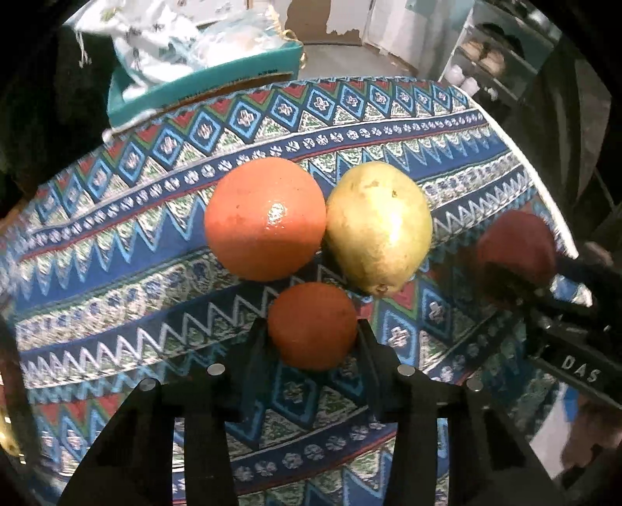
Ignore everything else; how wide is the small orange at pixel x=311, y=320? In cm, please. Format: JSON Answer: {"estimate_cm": 4.1}
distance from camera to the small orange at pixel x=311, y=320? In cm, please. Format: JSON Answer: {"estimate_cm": 10.1}
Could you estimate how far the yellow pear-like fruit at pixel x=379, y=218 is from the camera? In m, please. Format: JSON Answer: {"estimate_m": 0.107}
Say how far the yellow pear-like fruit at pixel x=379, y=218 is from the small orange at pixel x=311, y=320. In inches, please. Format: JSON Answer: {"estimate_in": 2.2}
